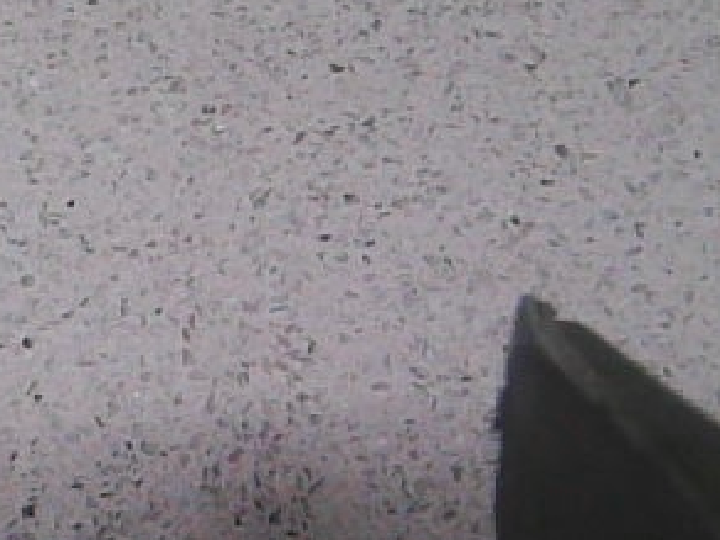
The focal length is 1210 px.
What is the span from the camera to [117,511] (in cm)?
22.9

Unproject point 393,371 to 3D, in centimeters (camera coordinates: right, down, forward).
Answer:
(0.6, 2.0, 24.6)

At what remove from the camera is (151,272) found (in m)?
0.249

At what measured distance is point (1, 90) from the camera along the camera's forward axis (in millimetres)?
263

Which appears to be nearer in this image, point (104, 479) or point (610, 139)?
point (104, 479)

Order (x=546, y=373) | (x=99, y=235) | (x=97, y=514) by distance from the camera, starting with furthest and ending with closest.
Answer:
(x=99, y=235)
(x=97, y=514)
(x=546, y=373)

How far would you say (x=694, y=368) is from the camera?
253 millimetres

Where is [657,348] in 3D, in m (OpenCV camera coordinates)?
(0.059, 0.015, 0.254)

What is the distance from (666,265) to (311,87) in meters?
0.084

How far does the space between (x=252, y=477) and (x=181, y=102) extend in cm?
8.5

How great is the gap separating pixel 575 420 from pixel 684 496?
1.8cm

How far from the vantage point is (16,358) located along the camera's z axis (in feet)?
0.784

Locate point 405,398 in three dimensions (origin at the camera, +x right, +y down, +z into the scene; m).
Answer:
(0.009, 0.025, 0.244)

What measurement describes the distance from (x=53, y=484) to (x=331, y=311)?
0.210 ft

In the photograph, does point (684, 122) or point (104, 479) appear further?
point (684, 122)

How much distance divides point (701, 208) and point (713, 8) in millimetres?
54

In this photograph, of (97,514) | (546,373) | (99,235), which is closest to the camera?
(546,373)

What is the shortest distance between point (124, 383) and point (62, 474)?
21mm

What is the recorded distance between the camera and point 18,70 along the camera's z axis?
266 millimetres

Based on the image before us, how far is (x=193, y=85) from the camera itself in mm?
269

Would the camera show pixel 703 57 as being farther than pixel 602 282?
Yes

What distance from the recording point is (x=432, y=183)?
0.867 feet

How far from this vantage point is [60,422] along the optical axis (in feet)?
0.770
